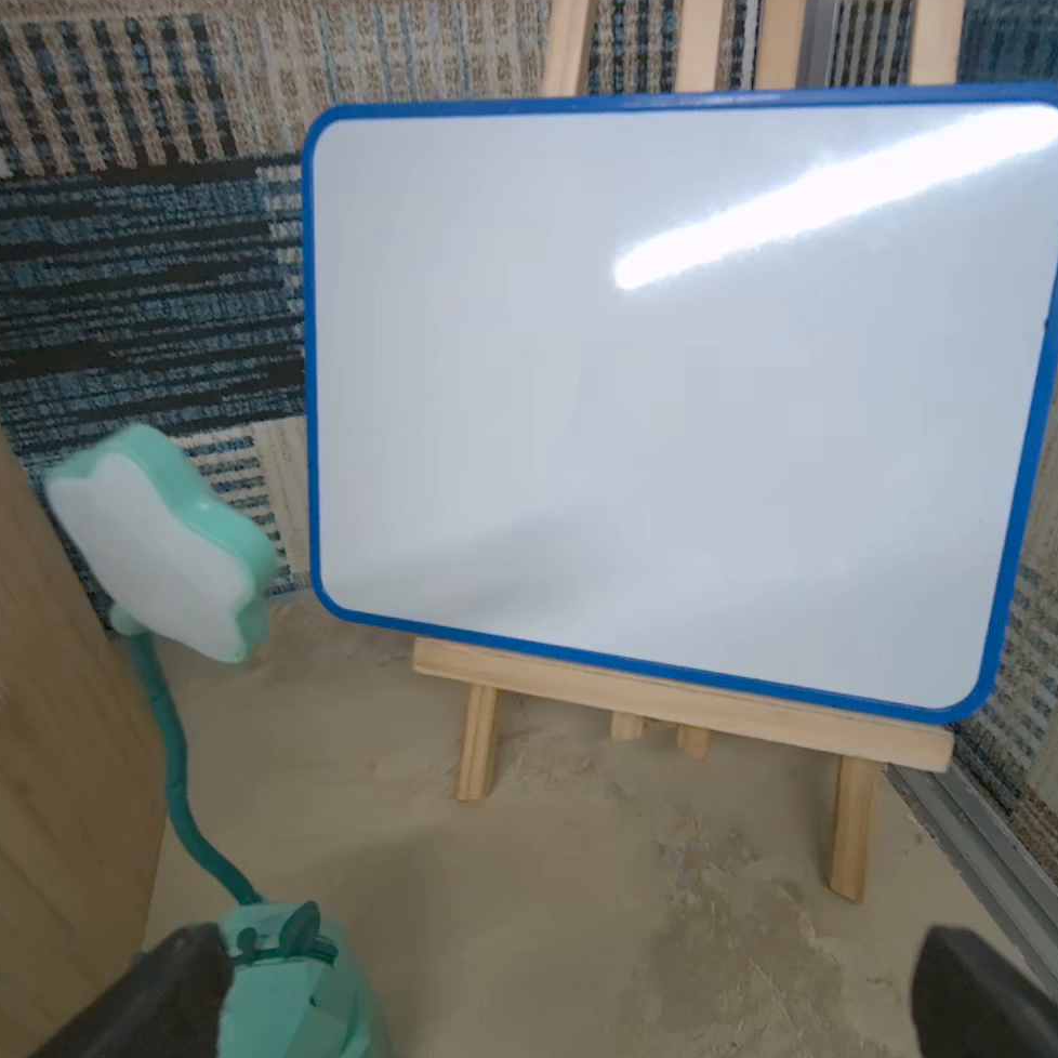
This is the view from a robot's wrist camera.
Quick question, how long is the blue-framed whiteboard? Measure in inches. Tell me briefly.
From one end to the other, the blue-framed whiteboard is roughly 11.8 inches.
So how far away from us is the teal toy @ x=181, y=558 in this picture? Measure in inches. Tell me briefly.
The teal toy @ x=181, y=558 lies at roughly 5.2 inches from the camera.
